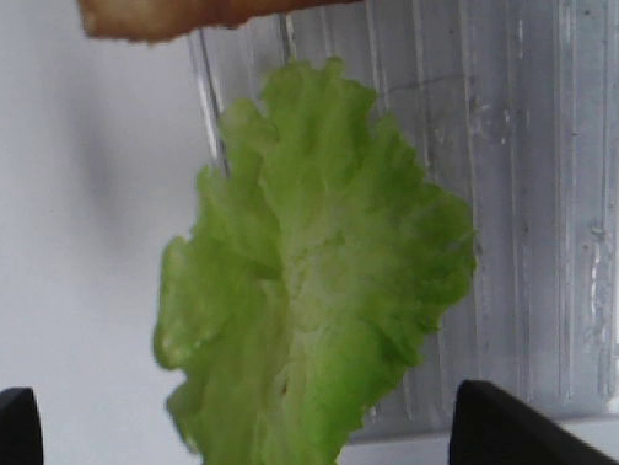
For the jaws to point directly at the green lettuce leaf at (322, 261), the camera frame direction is up.
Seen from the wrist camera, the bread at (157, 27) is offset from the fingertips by 0.012 metres left.
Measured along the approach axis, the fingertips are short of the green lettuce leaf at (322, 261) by 0.038 metres.
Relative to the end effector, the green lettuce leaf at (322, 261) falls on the right.
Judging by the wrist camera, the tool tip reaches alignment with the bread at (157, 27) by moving up.
